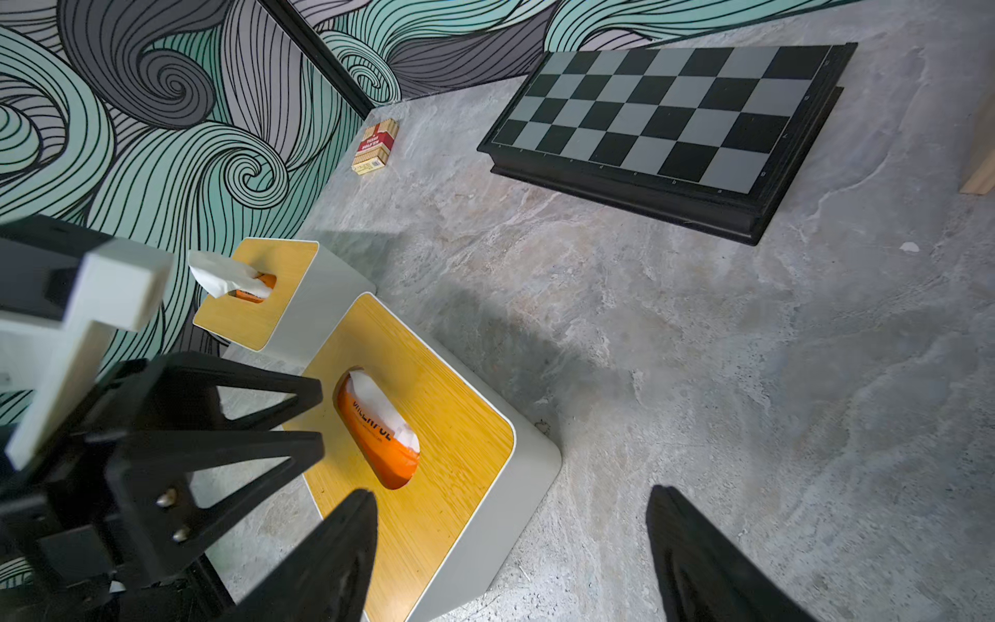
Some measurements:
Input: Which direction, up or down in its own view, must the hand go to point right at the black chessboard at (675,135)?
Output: Up
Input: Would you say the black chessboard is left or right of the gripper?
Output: Right
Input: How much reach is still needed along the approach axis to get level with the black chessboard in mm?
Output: 269 mm
